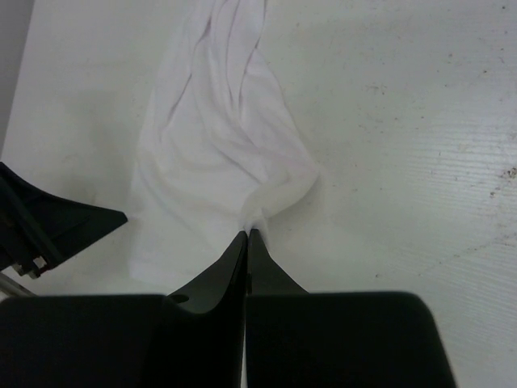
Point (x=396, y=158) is 0.000 m above the table.
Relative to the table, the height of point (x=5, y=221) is 0.136 m.
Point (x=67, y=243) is 0.091 m above the table.
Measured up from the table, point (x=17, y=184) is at 0.129 m.
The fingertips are 0.136 m off the table.
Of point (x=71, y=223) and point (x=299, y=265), point (x=71, y=223) is higher.
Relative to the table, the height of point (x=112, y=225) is 0.051 m.
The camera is 0.266 m above the table.
